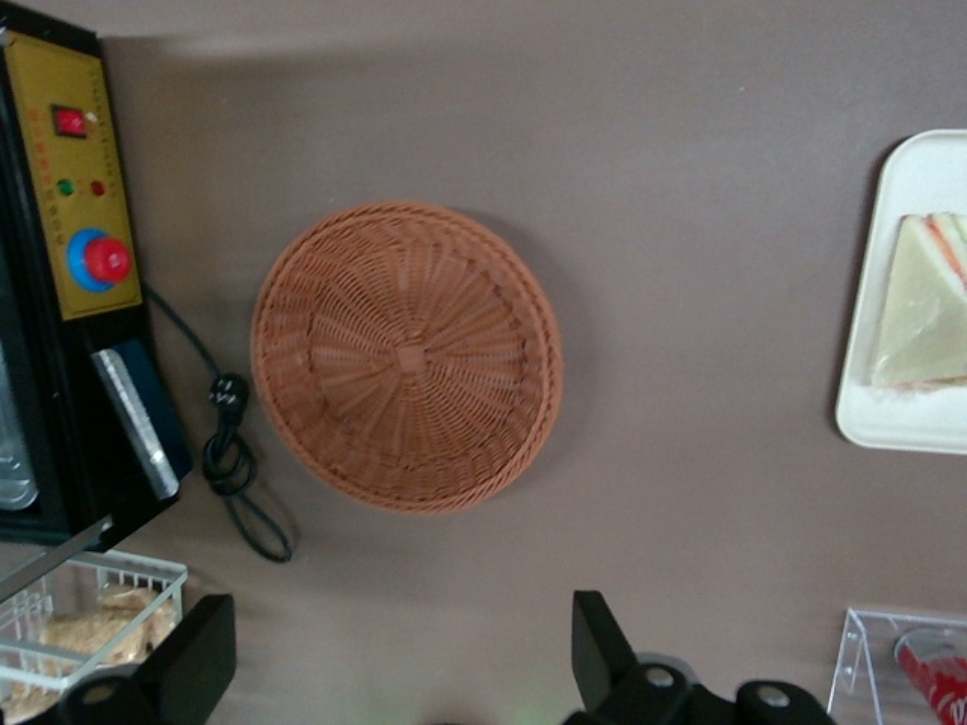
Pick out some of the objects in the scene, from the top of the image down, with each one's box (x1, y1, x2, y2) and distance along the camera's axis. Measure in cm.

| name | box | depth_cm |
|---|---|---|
| black toaster oven | [0, 3, 190, 547] | 53.8 |
| white tray | [836, 130, 967, 453] | 46.5 |
| brown wicker basket | [252, 202, 562, 514] | 57.2 |
| white wire basket | [0, 551, 187, 713] | 58.6 |
| packaged bread | [98, 585, 177, 651] | 68.1 |
| clear plastic container | [828, 609, 967, 725] | 59.1 |
| packaged bread | [39, 610, 151, 665] | 64.5 |

